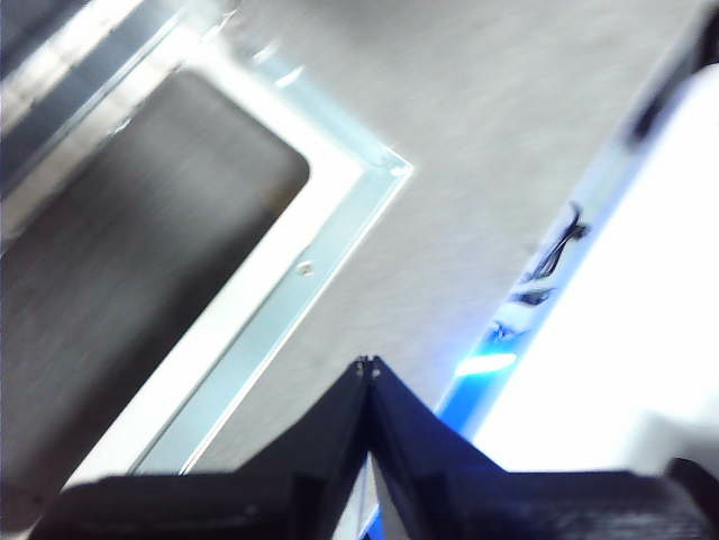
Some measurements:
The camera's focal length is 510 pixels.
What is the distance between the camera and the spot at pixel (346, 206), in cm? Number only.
27.8
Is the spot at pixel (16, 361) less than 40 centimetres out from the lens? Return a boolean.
true
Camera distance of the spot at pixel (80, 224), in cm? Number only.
28.3
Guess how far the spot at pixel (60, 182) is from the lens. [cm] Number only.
28.3
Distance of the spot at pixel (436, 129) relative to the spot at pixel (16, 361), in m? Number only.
0.282
